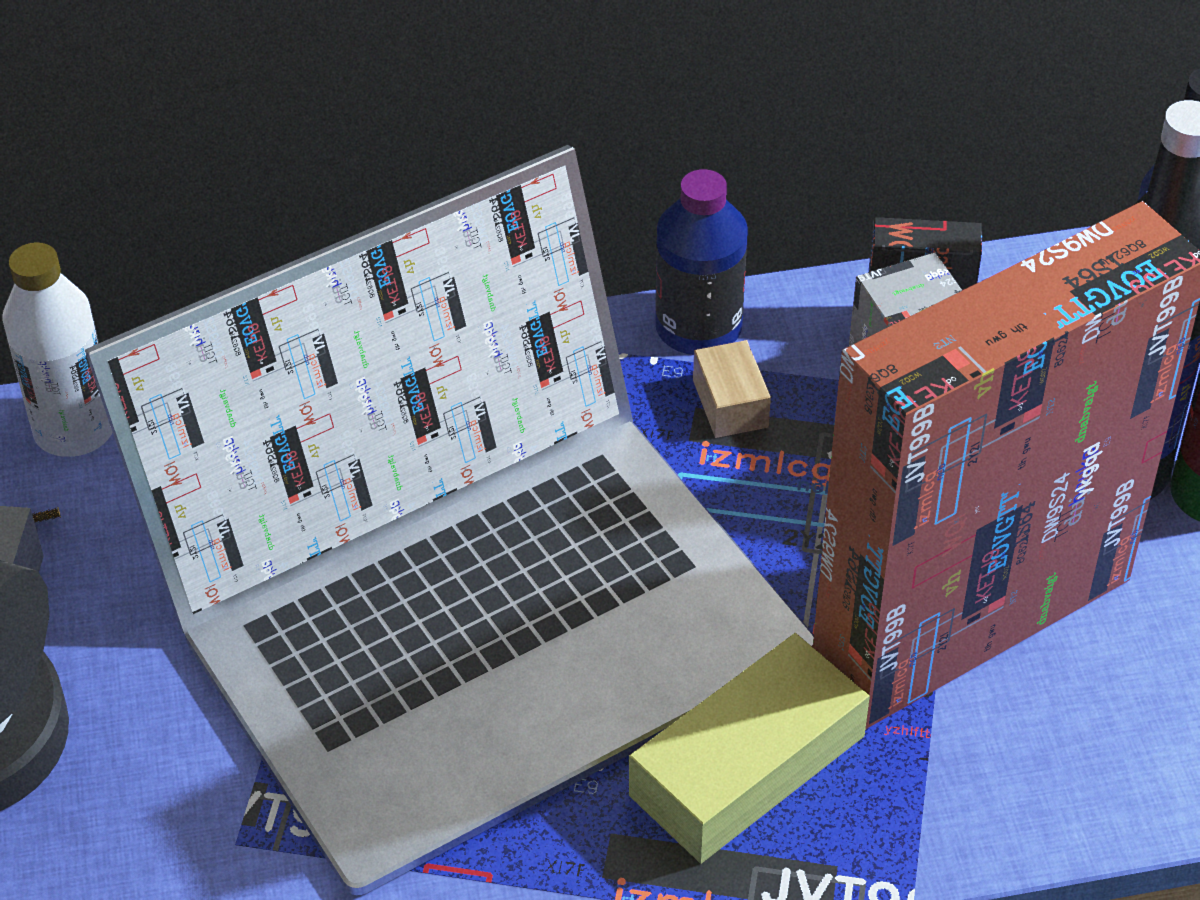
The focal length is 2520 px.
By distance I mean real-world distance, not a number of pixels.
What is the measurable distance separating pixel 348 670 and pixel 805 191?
779 mm

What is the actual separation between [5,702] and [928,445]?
545mm

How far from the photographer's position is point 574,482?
5.376ft

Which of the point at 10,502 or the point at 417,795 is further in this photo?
the point at 10,502

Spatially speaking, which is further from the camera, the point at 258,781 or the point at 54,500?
the point at 54,500

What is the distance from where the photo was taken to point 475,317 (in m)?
1.582

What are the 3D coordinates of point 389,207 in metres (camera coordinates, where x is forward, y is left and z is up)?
(2.070, 0.173, 0.199)

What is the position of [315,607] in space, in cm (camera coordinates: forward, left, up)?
(157.3, 17.8, -9.8)

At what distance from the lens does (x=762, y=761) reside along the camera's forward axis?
1459mm

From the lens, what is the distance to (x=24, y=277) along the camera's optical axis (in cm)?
156.5

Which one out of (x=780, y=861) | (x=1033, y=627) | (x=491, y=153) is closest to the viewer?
(x=780, y=861)

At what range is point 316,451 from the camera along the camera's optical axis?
1560 millimetres

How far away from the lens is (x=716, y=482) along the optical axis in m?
1.655

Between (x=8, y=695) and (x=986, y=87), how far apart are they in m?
1.032

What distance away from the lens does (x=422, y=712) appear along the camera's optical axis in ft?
4.990

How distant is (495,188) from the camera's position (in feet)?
5.097

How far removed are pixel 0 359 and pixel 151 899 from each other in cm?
78.0
